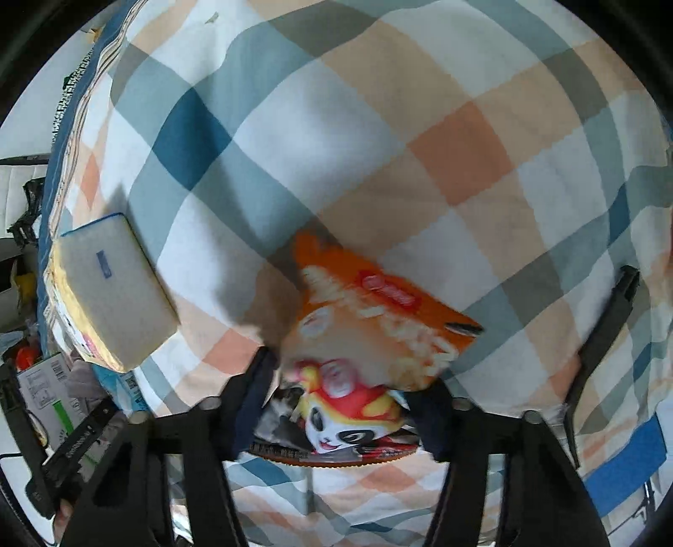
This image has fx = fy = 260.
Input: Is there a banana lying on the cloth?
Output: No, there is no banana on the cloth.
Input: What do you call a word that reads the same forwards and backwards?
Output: It's called a palindrome.
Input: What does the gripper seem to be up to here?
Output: It seems to be grasping a colorful packet on a cloth-covered surface.
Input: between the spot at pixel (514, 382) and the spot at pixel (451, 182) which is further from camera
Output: Farther: the spot at pixel (514, 382)
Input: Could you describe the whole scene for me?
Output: A wide-angle view looks down at a checkered cloth in white, blue, tan and orange, with a black two-fingered gripper around a shiny packet with a cartoon panda-like face. A pale, rectangular package lies on the cloth to the left, and a slim black object lies to the right. Assorted clutter is visible beyond the cloth's left edge.
